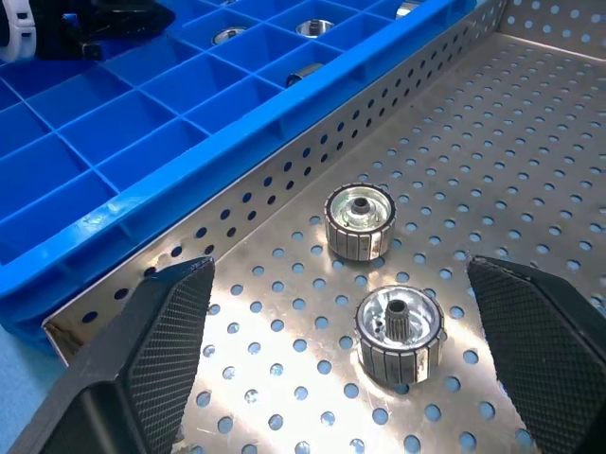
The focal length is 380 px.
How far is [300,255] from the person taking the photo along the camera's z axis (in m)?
0.236

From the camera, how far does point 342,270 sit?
8.97 inches

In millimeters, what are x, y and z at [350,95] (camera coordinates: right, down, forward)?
(38, -93, 263)

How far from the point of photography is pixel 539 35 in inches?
14.47

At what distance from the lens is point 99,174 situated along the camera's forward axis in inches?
8.35

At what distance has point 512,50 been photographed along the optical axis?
36.9 centimetres

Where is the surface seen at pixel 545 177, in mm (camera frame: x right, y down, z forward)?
(176, -35, 263)

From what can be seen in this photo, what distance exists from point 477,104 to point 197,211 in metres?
0.260

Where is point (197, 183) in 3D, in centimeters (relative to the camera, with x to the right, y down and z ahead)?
(-5.3, -2.3, 20.0)

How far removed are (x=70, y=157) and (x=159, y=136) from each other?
6.4cm

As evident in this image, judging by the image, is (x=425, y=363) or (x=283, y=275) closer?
(x=425, y=363)

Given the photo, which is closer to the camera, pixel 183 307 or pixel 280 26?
pixel 183 307

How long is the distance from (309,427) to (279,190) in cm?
14.0

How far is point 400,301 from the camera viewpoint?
17.4 cm

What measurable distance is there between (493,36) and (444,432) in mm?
392

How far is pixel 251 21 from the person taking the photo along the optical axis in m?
0.318

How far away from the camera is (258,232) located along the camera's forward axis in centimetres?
24.8

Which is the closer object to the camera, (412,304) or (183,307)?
(183,307)

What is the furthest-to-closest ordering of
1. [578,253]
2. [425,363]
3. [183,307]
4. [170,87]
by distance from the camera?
[170,87], [578,253], [425,363], [183,307]

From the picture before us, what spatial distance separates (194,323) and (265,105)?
0.558ft

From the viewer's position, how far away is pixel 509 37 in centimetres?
38.5

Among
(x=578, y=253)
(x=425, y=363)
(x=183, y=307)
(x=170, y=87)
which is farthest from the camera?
(x=170, y=87)

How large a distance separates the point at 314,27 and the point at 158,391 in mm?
327
